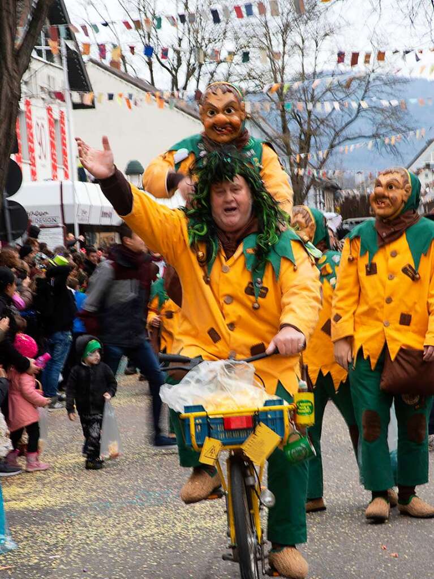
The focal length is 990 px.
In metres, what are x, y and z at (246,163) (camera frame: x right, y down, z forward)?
(0.13, -0.56, 4.37)

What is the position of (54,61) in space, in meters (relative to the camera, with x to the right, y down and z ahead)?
(-5.55, -7.80, 33.97)

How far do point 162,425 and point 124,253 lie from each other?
5.06ft

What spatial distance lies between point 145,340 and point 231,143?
12.6 ft

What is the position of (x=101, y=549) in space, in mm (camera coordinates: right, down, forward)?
(-632, 1427, 5445)

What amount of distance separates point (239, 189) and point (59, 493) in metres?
3.45

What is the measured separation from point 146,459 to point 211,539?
106 inches

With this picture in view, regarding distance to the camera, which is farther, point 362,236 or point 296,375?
point 362,236

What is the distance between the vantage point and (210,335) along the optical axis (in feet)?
14.4

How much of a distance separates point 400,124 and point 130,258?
107ft

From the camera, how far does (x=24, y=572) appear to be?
5.07m

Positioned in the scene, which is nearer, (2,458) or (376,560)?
(376,560)

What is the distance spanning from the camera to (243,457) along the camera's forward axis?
160 inches

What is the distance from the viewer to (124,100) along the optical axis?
4438 cm

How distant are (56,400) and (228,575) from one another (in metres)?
7.06

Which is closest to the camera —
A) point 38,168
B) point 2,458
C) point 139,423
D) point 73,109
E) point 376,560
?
point 376,560

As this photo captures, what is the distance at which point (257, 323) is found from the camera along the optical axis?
14.3 feet

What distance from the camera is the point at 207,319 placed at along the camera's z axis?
437cm

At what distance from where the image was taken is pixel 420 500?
5977 mm

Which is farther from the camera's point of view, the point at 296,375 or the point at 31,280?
the point at 31,280

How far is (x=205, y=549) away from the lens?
211 inches

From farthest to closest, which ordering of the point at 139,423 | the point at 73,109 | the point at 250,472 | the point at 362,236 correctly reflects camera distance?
the point at 73,109 → the point at 139,423 → the point at 362,236 → the point at 250,472

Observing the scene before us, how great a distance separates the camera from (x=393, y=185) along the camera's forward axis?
19.3ft
